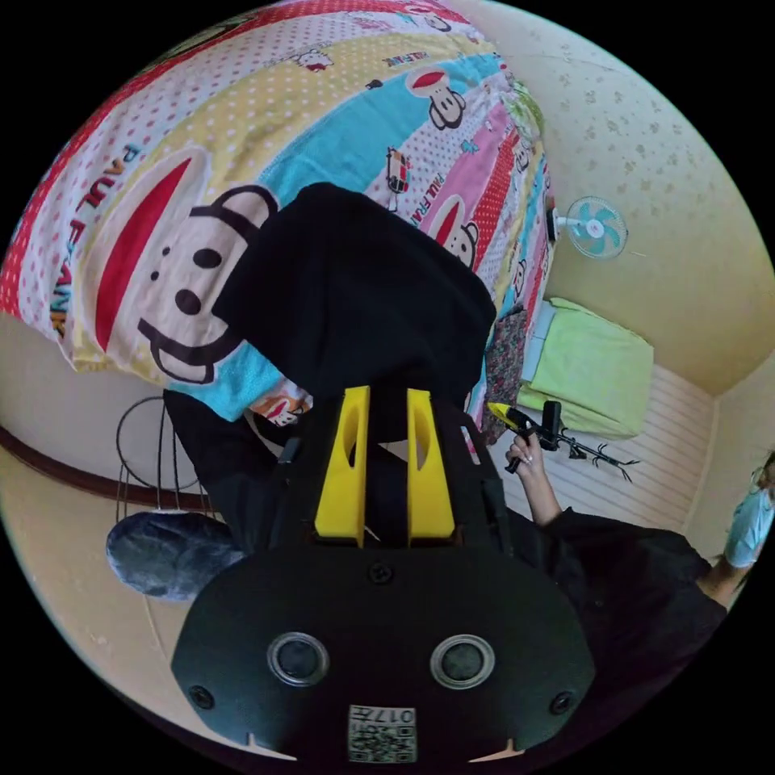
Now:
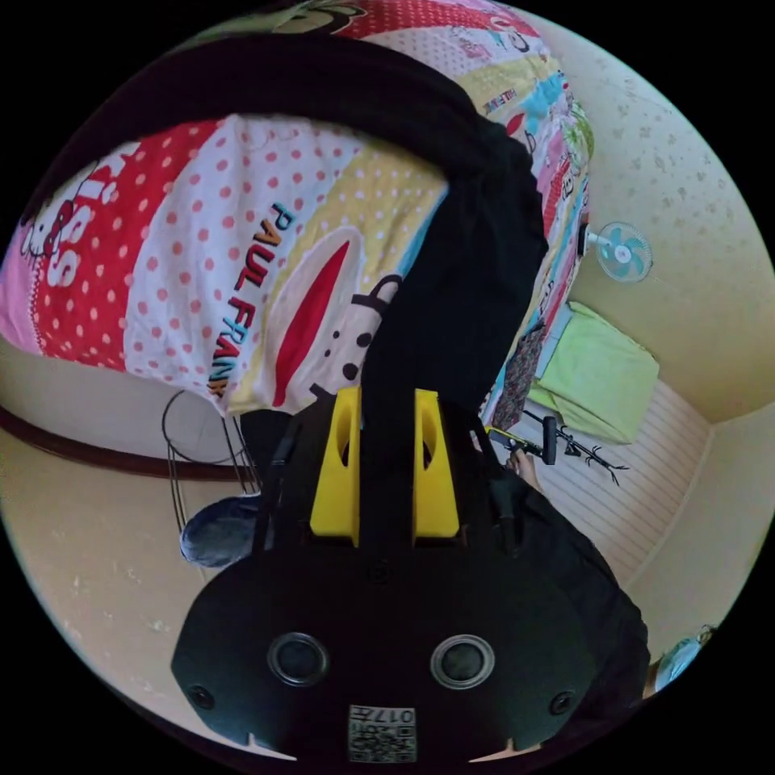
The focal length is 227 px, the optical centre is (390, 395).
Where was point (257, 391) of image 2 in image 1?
[83, 326]
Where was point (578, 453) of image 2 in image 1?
[583, 455]
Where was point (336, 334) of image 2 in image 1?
[166, 251]
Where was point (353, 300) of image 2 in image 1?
[192, 213]
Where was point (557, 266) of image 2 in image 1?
[526, 243]
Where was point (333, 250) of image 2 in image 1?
[171, 167]
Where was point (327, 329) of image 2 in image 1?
[155, 245]
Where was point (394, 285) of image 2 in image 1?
[254, 197]
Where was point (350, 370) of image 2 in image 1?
[186, 299]
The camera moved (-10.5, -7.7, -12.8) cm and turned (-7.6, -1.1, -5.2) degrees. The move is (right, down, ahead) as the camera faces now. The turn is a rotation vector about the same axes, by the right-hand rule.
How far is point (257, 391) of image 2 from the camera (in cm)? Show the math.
Same point in image 1: (83, 326)
Lens distortion: too large to triangulate
Estimated depth ≈ 18.4 cm
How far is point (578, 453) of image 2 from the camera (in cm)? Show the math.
Same point in image 1: (583, 455)
Lens distortion: too large to triangulate
Estimated depth ≈ 170.1 cm
